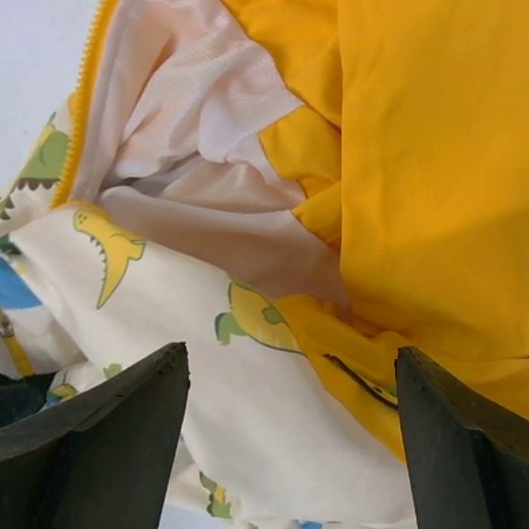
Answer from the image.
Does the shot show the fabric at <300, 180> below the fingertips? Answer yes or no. no
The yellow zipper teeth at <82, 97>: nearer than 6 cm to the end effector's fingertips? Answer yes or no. no
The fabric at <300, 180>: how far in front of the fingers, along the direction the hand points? 9.4 cm
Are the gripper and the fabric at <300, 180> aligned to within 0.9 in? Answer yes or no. yes
